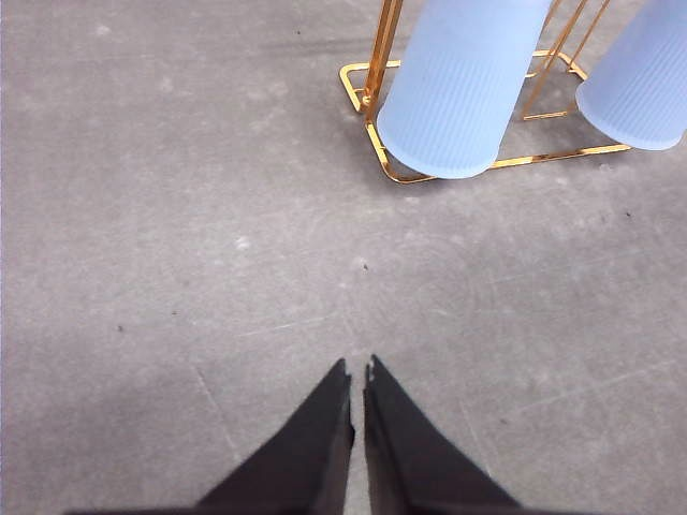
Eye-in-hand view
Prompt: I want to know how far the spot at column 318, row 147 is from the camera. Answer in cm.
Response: 36.7 centimetres.

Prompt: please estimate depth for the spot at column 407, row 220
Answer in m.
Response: 0.343 metres.

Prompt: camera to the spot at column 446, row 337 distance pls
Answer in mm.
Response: 299 millimetres.

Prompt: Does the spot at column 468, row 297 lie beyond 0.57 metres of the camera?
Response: Nope.

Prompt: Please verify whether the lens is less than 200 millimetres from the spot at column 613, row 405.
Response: Nope.

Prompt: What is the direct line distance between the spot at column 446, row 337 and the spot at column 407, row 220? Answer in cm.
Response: 8.9 centimetres.

